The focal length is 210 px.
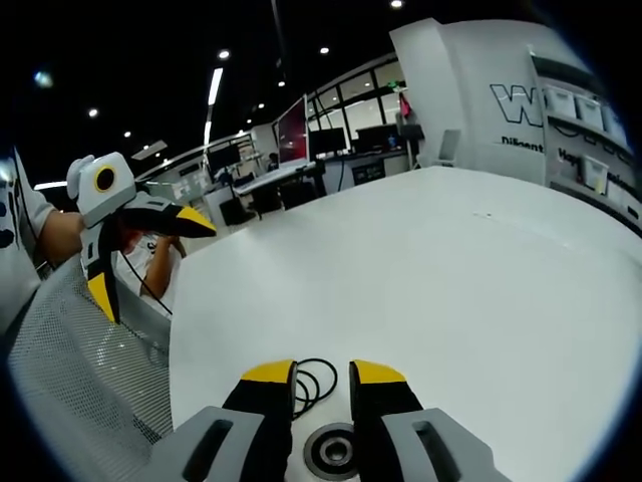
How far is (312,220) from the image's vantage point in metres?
0.502

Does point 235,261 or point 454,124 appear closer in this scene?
point 235,261

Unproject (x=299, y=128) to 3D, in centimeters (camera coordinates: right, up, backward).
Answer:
(-8.3, 43.9, -63.0)

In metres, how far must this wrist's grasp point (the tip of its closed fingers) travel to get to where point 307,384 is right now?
0.054

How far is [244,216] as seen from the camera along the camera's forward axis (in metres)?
3.539

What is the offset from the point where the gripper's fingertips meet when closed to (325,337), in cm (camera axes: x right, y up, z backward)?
(-0.2, -1.7, -6.8)

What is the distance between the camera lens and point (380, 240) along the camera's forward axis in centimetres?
34.4

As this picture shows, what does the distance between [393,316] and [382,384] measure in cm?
13.5

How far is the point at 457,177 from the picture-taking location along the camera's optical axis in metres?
0.668

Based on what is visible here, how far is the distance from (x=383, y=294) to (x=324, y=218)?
0.999ft

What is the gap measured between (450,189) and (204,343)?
2.266 feet

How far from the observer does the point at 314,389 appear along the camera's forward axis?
14.6 cm

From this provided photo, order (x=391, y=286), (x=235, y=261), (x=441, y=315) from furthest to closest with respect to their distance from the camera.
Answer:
(x=235, y=261) > (x=391, y=286) > (x=441, y=315)

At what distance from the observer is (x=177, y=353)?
19.4 cm

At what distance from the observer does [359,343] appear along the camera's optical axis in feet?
0.586

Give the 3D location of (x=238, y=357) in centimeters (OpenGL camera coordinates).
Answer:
(-8.7, -10.4, -18.6)

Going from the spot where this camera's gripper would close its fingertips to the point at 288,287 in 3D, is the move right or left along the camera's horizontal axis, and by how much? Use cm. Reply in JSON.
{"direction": "left", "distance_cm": 5.1}

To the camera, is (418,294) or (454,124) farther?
(454,124)

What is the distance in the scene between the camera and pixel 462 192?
0.492 metres

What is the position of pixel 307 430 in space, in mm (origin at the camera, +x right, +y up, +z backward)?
(-12, -126, -114)

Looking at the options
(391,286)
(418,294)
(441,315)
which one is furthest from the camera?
(391,286)

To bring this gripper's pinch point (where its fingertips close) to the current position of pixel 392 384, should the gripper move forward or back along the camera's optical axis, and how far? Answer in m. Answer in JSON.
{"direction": "back", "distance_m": 0.056}

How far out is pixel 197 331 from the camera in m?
0.227

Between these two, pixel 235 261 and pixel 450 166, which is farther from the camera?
pixel 450 166

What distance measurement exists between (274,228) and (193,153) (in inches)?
204.14

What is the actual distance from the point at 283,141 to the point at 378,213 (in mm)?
586

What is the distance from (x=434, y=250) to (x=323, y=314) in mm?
189
